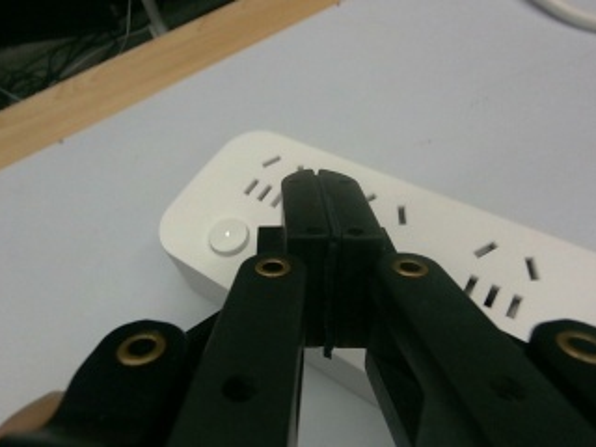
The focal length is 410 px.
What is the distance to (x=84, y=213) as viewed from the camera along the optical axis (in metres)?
0.21

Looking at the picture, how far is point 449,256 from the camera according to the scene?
134 mm

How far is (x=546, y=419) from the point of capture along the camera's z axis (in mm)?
46

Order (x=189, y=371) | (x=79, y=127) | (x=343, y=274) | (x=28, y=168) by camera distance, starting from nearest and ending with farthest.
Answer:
(x=189, y=371) < (x=343, y=274) < (x=28, y=168) < (x=79, y=127)

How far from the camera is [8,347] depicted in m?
0.17

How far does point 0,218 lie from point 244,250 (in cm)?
16.3

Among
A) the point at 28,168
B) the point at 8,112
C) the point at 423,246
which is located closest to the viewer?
the point at 423,246

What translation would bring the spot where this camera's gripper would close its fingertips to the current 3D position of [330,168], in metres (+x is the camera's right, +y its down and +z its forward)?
(0.006, -0.024, 0.051)

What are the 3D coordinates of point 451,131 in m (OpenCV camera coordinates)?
(0.077, -0.046, 0.205)

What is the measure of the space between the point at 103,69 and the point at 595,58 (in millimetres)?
340

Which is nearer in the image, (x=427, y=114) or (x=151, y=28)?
(x=427, y=114)

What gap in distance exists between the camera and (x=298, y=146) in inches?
6.76

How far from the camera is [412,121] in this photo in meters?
0.21

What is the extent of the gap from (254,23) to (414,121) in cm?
18.0

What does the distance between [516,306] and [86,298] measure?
0.568 ft

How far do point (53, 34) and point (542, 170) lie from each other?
2.00 m

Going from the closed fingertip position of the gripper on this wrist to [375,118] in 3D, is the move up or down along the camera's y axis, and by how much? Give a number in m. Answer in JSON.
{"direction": "up", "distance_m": 0.059}

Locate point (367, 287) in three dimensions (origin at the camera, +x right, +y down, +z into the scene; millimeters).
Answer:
(14, 13, 83)

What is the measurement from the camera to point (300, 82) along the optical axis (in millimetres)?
246

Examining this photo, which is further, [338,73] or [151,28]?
[151,28]

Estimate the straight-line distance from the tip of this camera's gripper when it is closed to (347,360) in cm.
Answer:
3.6

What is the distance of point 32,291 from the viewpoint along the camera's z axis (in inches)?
7.42

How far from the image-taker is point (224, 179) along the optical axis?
16.9cm

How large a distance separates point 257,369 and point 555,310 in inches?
4.09

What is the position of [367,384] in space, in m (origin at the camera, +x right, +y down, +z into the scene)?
(0.020, 0.046, 0.115)

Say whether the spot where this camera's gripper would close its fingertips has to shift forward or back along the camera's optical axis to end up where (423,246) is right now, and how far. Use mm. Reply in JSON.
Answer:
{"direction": "forward", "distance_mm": 25}

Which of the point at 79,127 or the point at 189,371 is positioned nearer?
the point at 189,371
